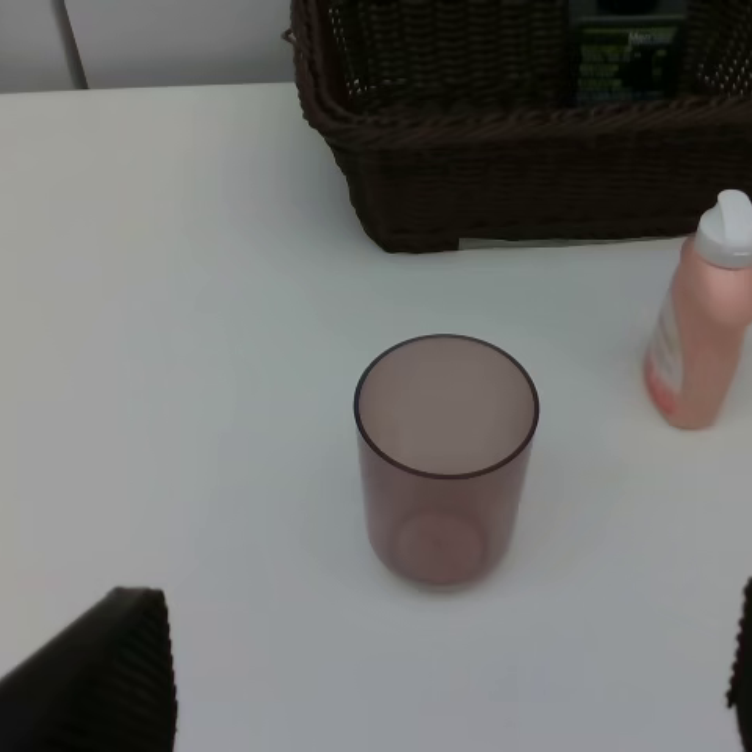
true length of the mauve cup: 10 centimetres.
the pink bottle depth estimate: 41 centimetres.
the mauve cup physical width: 6 centimetres.
